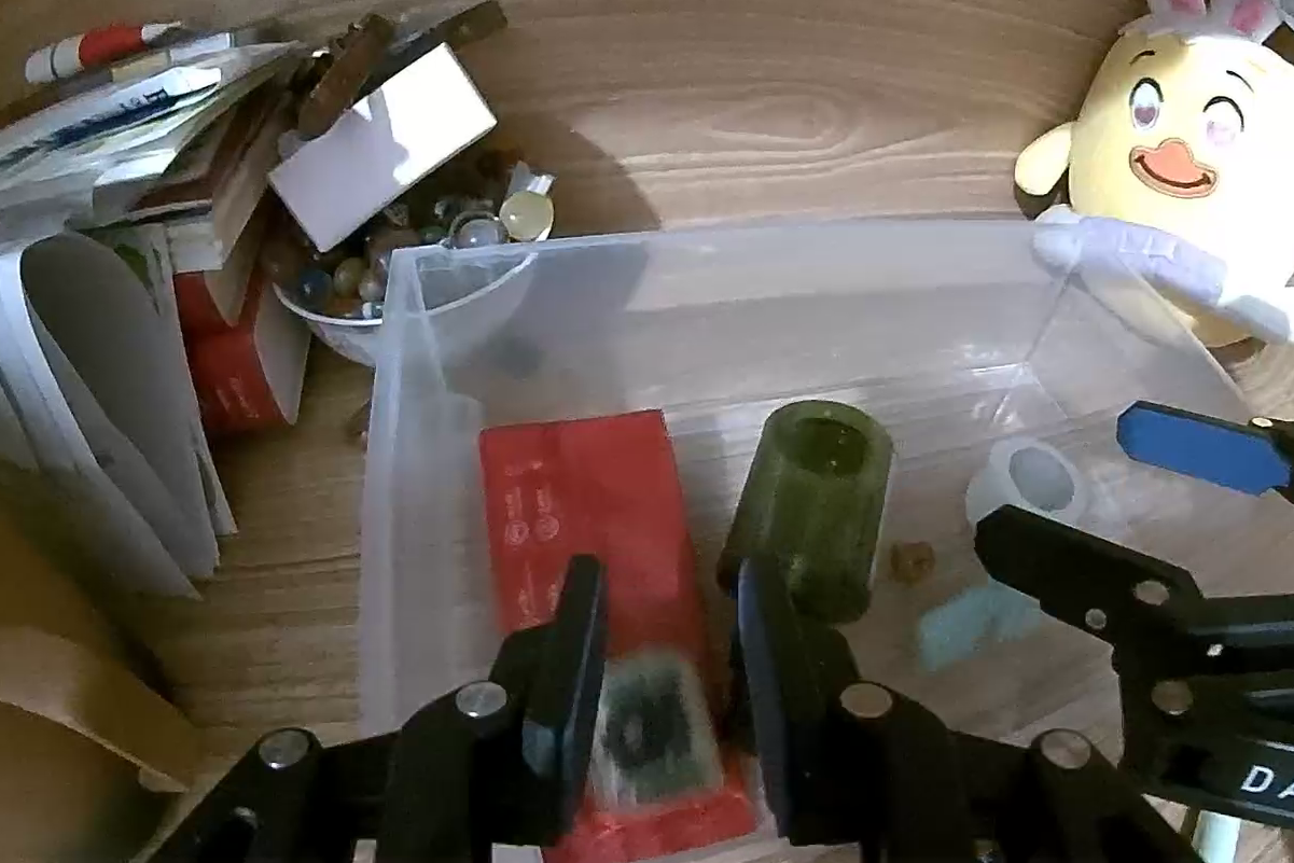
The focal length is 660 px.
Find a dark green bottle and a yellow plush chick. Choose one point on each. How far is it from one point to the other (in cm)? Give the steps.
Dark green bottle: at (812, 501), depth ≈ 16.6 cm
Yellow plush chick: at (1195, 136), depth ≈ 22.2 cm
Difference across the image ≈ 26.0 cm
Depth difference = 22.2 - 16.6 = 5.6 cm
Total distance = √(difference across the image² + depth difference²) = √(26.0² + 5.6²) = 26.6 cm
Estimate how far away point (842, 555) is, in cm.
15.8
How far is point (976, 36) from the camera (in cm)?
28.1
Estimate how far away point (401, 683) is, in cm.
9.7
